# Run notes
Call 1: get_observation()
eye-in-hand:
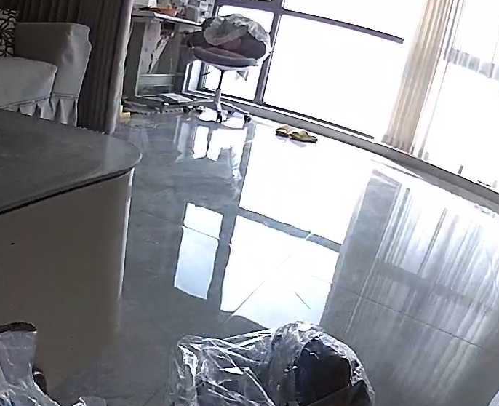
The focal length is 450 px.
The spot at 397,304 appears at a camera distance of 1.12 meters.
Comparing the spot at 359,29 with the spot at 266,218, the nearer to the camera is the spot at 266,218.
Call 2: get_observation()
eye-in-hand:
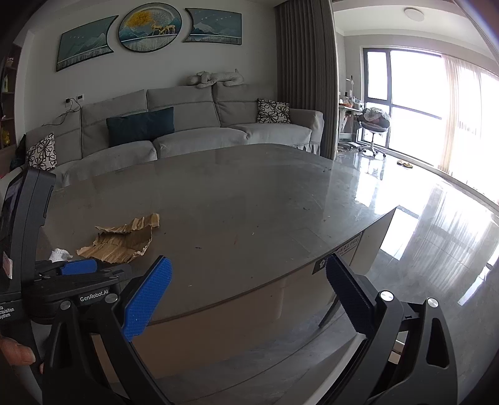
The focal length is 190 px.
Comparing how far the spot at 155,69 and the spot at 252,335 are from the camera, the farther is the spot at 155,69.
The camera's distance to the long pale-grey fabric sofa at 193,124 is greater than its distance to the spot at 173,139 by 0.44 meters.
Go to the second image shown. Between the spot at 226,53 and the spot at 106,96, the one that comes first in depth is the spot at 106,96.
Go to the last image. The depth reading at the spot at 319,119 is 1.75 meters.
